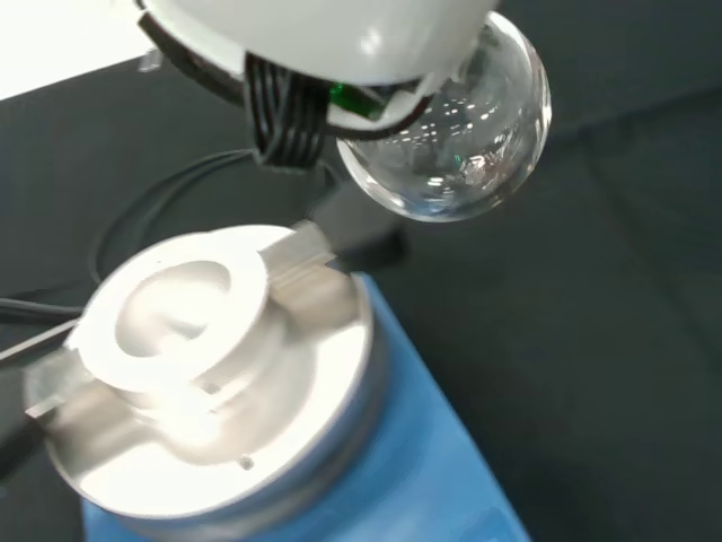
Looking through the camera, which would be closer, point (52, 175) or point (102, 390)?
point (102, 390)

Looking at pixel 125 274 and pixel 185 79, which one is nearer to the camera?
pixel 125 274

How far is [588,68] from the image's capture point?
1.686ft

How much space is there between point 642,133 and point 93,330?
355mm

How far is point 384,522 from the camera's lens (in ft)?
0.823

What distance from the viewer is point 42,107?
2.305 feet

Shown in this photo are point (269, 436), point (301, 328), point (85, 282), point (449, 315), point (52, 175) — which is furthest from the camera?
point (52, 175)

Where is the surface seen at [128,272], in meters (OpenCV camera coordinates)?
(-0.099, 0.000, 0.291)

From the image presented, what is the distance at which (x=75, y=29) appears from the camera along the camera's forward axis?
0.807 metres

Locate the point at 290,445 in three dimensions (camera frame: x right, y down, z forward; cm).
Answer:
(-2.6, 6.1, 24.4)

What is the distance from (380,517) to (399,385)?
0.056m

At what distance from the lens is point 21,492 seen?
1.254 feet

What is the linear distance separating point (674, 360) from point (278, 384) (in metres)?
0.196

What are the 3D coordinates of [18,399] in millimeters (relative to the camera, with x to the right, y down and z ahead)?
(-130, 48, 261)

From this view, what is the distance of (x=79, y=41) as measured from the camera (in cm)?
79.1

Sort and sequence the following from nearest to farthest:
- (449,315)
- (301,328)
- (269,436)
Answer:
(269,436) < (301,328) < (449,315)

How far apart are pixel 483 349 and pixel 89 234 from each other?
1.077ft

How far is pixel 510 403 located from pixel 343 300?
11.4cm

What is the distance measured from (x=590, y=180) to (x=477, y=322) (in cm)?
12.8

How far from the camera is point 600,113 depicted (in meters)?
0.475

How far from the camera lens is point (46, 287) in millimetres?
503

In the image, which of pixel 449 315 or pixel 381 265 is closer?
pixel 381 265

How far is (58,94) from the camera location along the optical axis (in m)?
0.716
